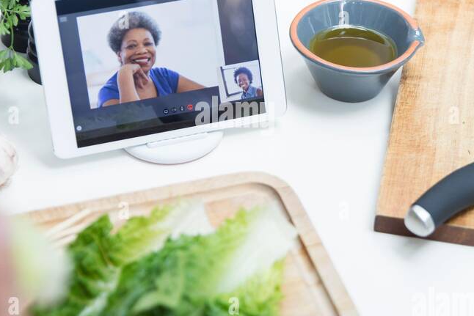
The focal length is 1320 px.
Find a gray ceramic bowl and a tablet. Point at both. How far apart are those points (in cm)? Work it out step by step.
Gray ceramic bowl: pixel (355, 16), depth ≈ 132.7 cm
Tablet: pixel (158, 59), depth ≈ 122.8 cm
Gap in the image plane ≈ 19.9 cm
Depth gap = 132.7 − 122.8 = 9.9 cm
Distance = √(gap in the image plane² + depth gap²) = √(19.9² + 9.9²) = 22.2 cm
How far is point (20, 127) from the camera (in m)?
1.29
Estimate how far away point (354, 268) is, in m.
1.17
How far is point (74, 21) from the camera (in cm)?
120.6
